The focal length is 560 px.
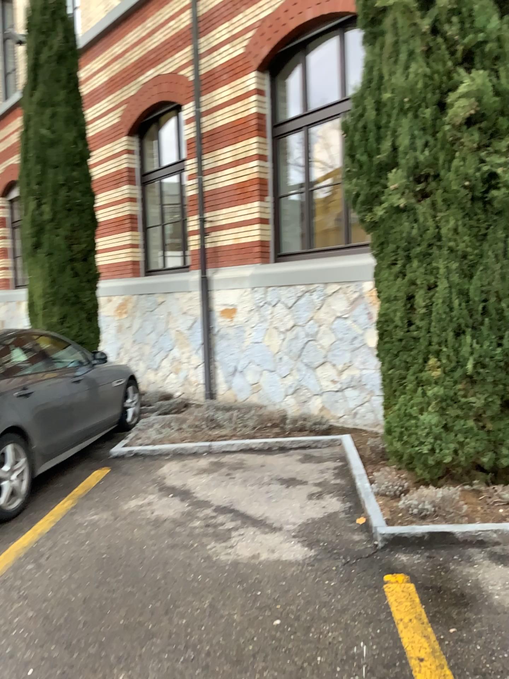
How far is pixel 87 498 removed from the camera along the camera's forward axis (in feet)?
14.6

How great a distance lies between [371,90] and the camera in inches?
142

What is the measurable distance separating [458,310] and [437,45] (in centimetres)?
153

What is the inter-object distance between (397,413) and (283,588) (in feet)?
4.44

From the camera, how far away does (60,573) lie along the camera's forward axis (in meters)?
3.19

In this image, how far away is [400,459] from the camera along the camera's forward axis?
3.73 m

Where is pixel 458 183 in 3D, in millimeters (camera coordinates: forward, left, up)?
(3182, -1163, 844)

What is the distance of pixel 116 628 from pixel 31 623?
437 millimetres

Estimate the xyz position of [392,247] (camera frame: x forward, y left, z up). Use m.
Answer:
(3.50, -0.87, 0.53)

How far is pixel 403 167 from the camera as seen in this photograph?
3352 millimetres

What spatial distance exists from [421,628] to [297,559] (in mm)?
986

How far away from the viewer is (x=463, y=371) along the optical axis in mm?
3342

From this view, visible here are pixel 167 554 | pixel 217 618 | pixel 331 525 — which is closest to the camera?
pixel 217 618

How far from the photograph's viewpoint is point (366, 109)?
3.61m

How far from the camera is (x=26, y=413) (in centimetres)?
445

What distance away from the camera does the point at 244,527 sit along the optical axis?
366cm

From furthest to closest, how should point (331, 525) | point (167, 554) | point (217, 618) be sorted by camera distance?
point (331, 525) > point (167, 554) > point (217, 618)

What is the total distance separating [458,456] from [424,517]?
17.1 inches

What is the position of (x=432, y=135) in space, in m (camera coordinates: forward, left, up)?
(3.27, -1.04, 1.14)

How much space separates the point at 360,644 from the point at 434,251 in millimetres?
2131

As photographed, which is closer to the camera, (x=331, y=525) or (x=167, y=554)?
(x=167, y=554)

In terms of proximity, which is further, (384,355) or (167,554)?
(384,355)
